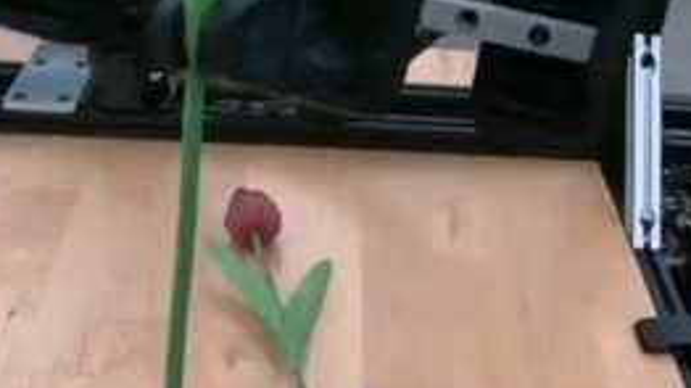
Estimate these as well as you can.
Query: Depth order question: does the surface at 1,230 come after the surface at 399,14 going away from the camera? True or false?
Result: true
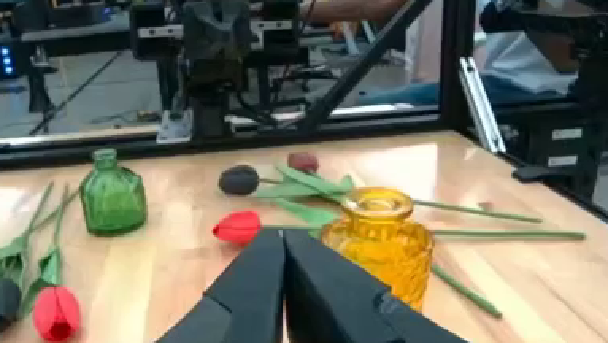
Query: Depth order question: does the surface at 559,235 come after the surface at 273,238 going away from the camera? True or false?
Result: true
